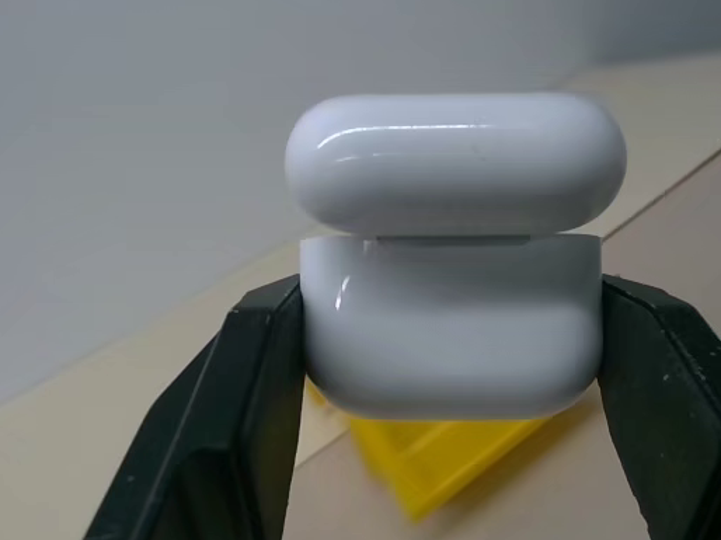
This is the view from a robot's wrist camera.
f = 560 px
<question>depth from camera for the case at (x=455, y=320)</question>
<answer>0.08 meters</answer>
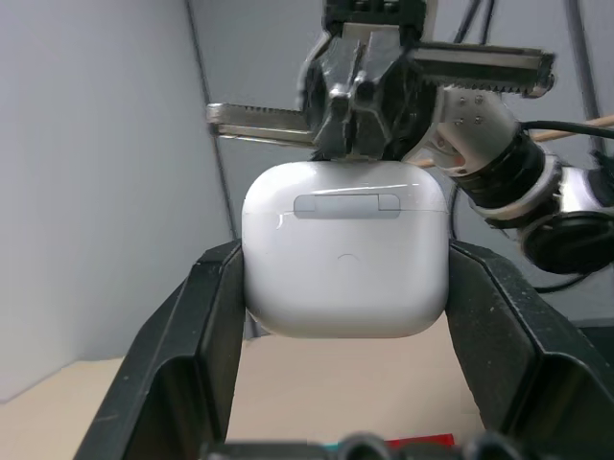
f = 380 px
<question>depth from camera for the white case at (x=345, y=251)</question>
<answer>0.09 meters</answer>
